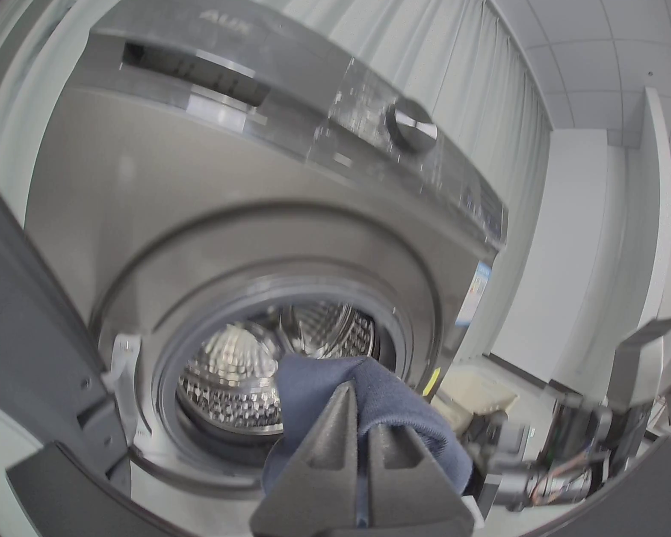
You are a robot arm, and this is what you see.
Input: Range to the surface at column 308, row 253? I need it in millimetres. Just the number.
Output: 211
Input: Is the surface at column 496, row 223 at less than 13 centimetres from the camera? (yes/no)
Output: no
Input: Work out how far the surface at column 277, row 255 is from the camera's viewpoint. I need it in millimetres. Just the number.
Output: 198
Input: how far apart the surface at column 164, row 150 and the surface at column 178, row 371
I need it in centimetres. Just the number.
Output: 18.7
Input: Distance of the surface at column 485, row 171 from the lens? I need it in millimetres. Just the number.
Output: 1151
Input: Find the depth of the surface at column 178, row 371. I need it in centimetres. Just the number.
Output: 17.5
